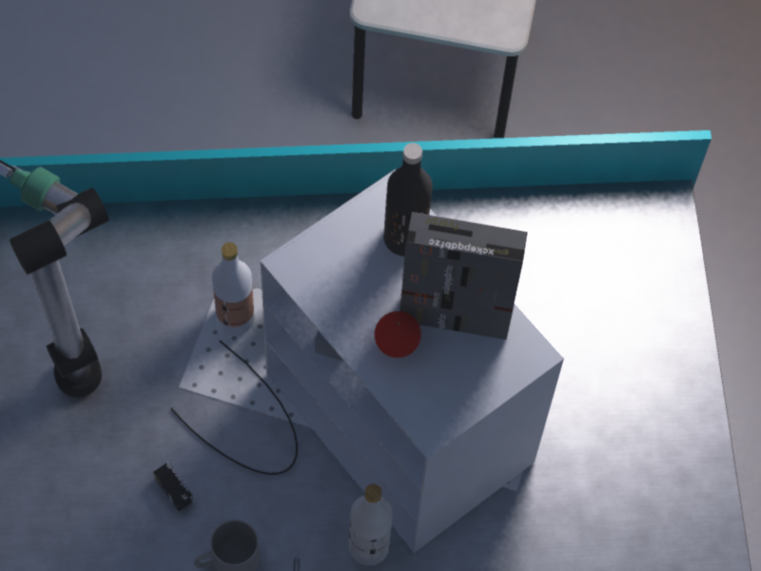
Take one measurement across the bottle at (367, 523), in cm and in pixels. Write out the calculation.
Physical size: about 7.2 cm
Opposite edges: (350, 522), (390, 526)
Size in pixels = sqrt((390 - 350)^2 + (526 - 522)^2) = 40 px
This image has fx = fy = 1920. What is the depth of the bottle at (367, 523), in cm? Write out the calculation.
Distance = focal length * physical size / size in pixels = 1920 * 7.2 / 40 = 345.6 cm
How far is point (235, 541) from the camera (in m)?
3.629
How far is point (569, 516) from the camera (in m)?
3.676
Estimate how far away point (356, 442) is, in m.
3.546
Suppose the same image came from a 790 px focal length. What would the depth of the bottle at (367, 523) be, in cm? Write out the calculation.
Distance = focal length * physical size / size in pixels = 790 * 7.2 / 40 = 142.2 cm
